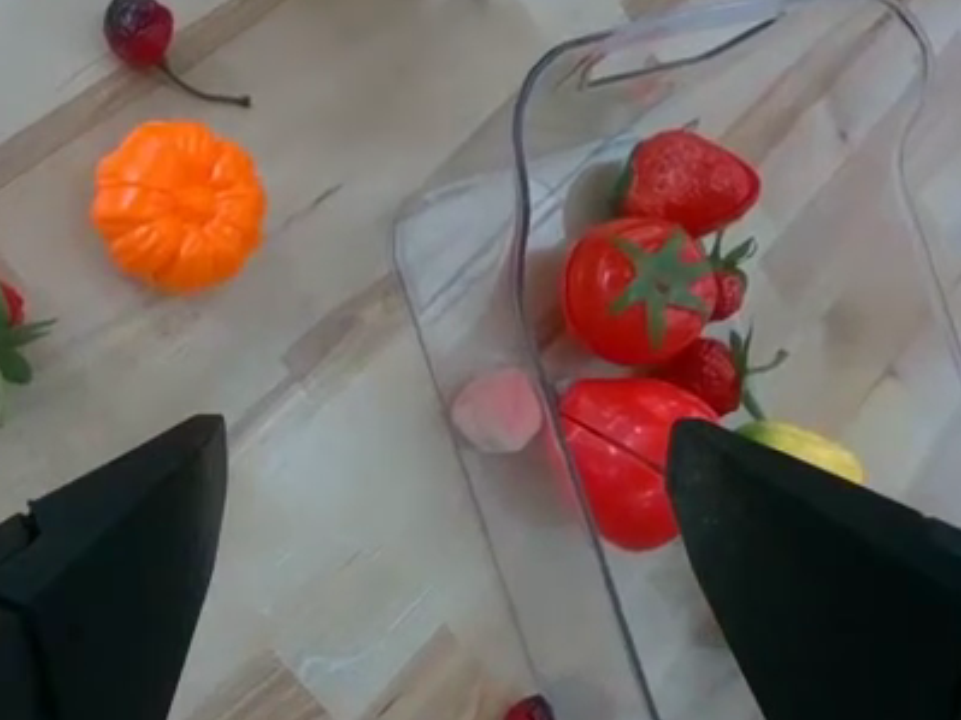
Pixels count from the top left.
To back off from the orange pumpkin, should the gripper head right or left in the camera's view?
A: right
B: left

A

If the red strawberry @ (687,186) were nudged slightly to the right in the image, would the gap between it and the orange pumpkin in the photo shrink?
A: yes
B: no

B

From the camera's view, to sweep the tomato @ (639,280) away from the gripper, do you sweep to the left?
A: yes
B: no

B

